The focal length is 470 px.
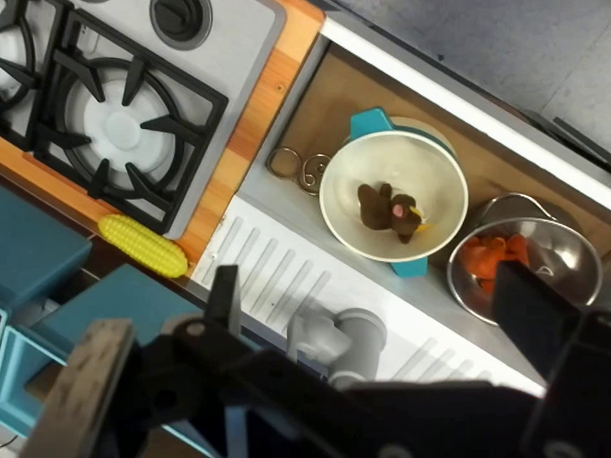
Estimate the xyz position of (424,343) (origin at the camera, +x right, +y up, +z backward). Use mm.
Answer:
(107, -104, -424)

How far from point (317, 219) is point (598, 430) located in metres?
0.377

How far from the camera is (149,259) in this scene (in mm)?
425

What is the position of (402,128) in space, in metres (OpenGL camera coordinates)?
(0.080, 0.084, -0.390)

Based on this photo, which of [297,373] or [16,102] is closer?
[297,373]

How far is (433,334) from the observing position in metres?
0.419

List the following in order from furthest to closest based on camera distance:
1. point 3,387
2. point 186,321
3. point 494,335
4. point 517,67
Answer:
point 517,67, point 494,335, point 3,387, point 186,321

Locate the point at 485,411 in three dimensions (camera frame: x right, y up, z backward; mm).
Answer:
(32, -33, -85)

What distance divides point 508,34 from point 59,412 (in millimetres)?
927

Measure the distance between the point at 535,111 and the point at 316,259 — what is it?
659mm

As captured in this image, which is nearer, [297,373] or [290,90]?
[297,373]

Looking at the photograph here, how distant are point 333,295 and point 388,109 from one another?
0.588 feet

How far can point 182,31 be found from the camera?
1.124 ft

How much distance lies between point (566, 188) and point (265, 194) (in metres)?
0.271

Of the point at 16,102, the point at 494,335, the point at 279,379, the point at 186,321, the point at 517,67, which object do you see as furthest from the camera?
the point at 517,67

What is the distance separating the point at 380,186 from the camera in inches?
18.07

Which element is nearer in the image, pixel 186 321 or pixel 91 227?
pixel 186 321

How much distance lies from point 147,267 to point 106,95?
0.157 metres

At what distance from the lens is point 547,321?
4.84 inches

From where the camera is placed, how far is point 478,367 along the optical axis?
420mm

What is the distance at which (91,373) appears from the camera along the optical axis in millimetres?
90

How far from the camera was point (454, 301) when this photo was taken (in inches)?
17.94

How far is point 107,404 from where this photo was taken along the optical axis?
83mm
